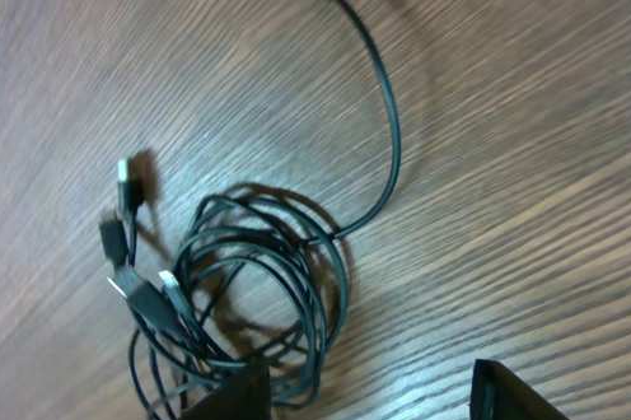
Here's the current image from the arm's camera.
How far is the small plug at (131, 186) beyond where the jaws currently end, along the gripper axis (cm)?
14 cm from the fingertips.
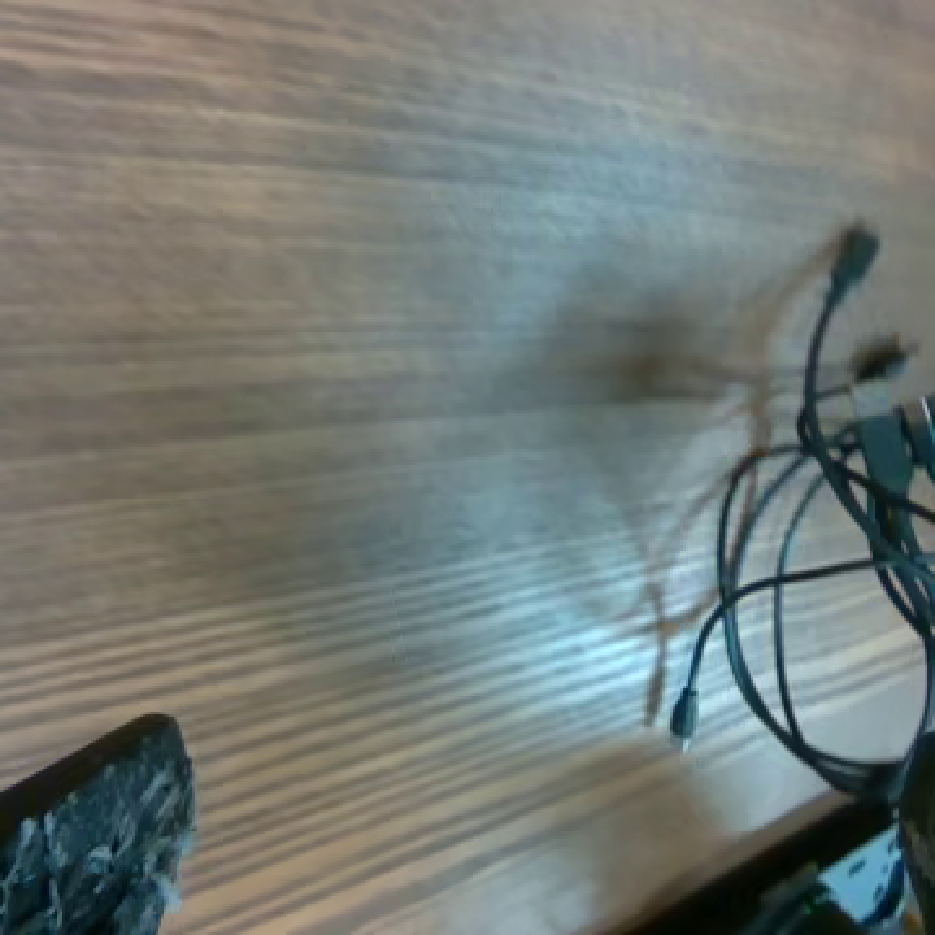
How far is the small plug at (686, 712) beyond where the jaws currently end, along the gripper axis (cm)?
21 cm from the fingertips.
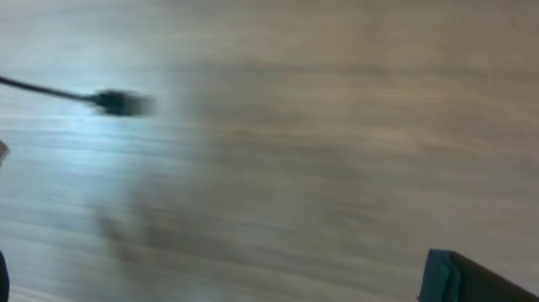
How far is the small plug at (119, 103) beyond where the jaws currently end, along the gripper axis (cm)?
25 cm from the fingertips.
